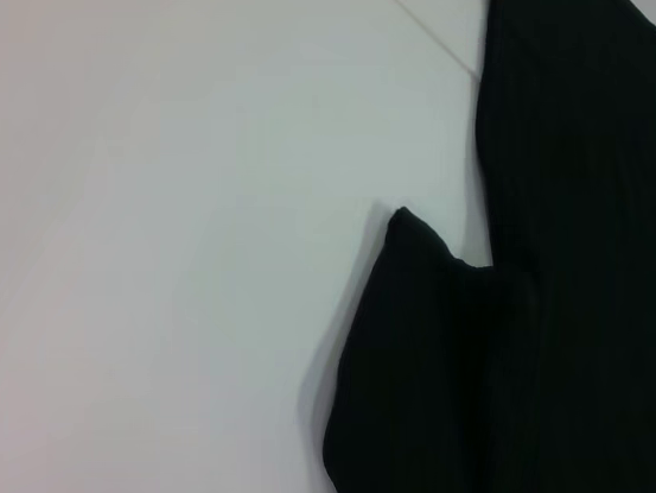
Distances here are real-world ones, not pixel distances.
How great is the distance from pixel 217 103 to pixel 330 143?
5.0cm

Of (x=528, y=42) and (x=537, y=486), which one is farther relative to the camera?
(x=528, y=42)

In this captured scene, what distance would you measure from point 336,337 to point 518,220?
144mm

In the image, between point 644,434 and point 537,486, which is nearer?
point 537,486

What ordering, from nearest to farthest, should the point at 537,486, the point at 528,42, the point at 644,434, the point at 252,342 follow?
the point at 252,342 < the point at 537,486 < the point at 644,434 < the point at 528,42

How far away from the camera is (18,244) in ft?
0.564

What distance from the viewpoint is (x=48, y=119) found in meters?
0.191

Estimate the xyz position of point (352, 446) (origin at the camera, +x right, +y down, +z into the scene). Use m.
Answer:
(0.007, 0.060, 0.219)

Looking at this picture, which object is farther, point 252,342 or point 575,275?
point 575,275

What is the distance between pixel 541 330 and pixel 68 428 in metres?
0.211

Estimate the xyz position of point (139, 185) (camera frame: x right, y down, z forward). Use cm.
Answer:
(-5.3, -1.7, 20.2)

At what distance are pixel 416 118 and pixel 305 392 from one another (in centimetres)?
15.2

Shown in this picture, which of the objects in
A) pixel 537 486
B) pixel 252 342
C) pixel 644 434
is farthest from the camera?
pixel 644 434

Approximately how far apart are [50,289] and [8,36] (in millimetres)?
72

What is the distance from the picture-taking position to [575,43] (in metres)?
0.483

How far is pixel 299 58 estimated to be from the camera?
0.915ft

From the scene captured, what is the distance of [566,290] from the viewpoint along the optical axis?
0.345m

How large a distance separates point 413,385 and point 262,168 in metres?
0.089

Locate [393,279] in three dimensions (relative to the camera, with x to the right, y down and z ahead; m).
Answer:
(0.024, 0.012, 0.263)

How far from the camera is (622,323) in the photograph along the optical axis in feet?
1.212

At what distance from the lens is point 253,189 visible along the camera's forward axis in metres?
0.233

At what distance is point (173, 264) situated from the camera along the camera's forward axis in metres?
0.199

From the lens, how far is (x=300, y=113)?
0.266 m
